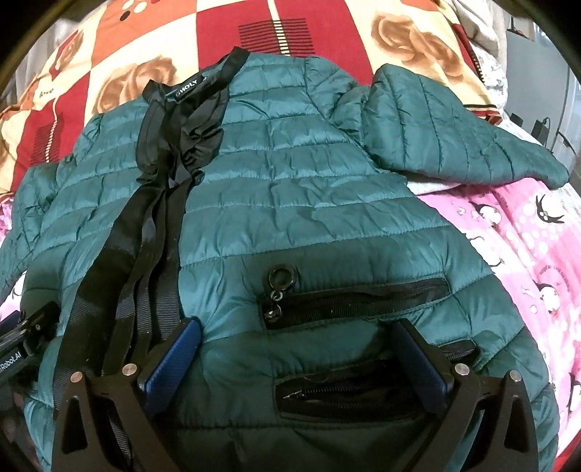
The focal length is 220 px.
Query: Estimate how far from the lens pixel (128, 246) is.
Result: 4.6 inches
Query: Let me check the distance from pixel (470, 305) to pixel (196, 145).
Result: 10.1 inches
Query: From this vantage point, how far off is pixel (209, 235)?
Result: 4.6 inches
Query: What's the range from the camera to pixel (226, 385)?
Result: 3.0 inches
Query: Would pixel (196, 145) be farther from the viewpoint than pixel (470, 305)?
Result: Yes
